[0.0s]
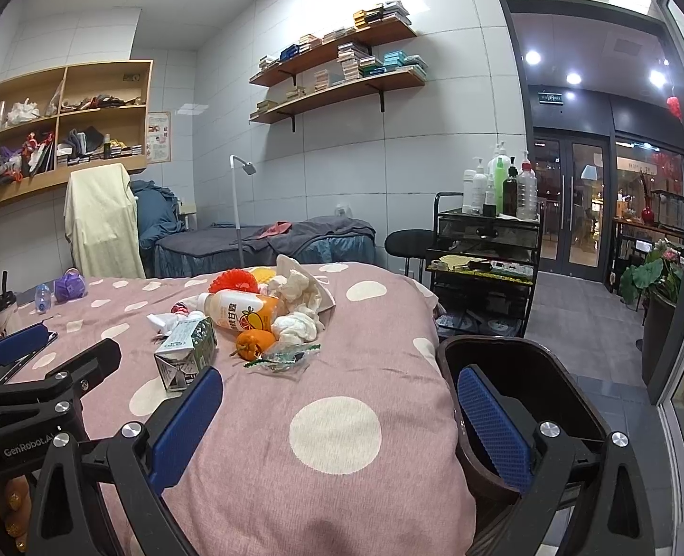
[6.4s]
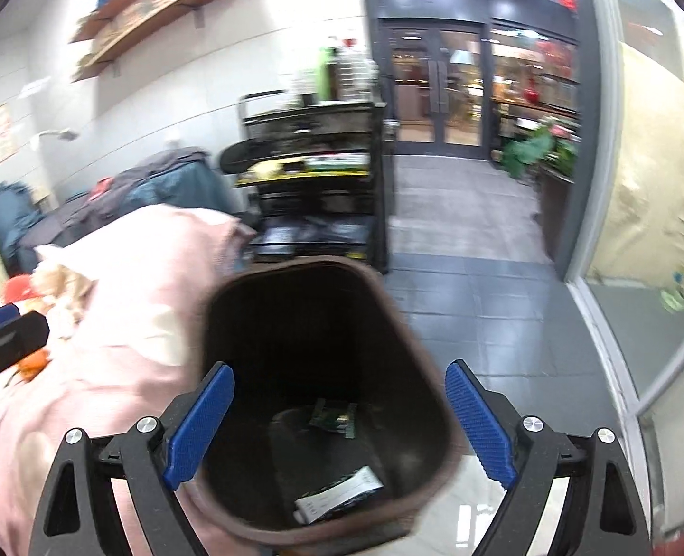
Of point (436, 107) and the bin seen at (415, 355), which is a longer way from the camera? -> Point (436, 107).
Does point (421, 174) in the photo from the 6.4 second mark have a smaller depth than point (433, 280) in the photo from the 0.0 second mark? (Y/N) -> N.
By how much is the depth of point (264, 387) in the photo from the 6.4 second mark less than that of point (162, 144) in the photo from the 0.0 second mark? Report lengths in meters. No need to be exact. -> 2.0m.
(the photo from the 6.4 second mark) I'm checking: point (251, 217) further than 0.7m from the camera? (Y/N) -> Y.
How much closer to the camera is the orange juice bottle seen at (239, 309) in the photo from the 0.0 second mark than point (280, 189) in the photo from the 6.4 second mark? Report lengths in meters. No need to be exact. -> 0.4m.
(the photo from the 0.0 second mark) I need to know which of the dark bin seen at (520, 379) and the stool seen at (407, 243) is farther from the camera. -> The stool.
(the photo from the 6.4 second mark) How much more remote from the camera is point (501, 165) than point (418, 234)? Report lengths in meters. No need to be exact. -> Approximately 1.5m.
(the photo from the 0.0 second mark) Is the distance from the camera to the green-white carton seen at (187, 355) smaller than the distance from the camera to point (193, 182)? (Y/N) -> Y.
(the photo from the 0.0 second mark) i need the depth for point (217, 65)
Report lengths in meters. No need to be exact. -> Approximately 2.2m.
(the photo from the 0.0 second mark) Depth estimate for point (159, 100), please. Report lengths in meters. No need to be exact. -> Approximately 2.3m.
